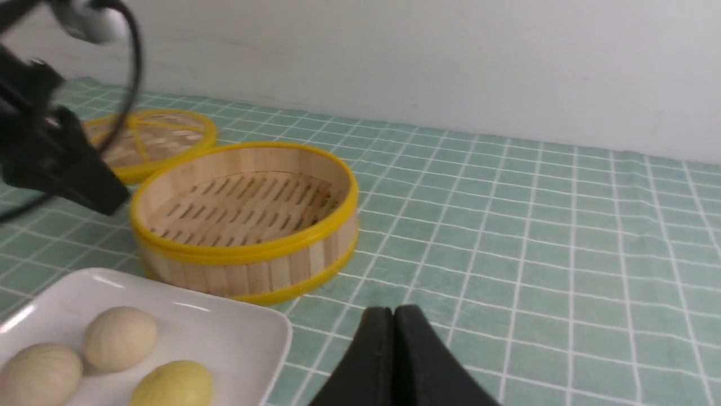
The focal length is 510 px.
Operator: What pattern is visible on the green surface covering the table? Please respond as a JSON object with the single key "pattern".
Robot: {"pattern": "checked"}
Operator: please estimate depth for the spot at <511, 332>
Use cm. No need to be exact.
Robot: The depth is 45cm.
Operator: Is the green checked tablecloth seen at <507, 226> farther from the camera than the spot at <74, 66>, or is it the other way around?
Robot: That's the spot at <74, 66>.
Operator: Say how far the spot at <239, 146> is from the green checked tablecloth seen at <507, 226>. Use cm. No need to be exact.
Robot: 32cm or so.
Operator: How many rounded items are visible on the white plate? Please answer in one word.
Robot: Three
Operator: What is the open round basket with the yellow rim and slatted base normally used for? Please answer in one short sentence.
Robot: It is normally used for steaming food.
